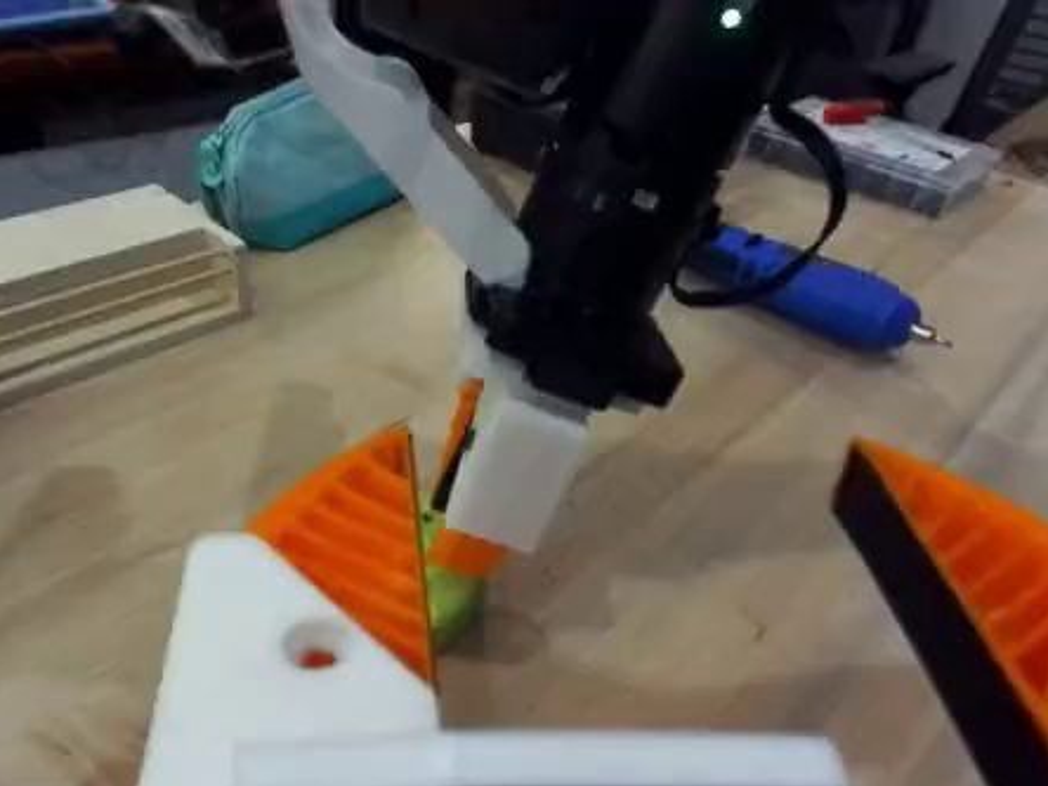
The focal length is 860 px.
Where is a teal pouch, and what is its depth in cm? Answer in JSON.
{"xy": [291, 178], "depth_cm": 61.4}
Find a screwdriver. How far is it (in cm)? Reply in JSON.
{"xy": [841, 303], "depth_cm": 54.5}
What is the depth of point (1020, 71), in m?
1.536
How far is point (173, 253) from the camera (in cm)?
52.3
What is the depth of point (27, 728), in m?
0.314
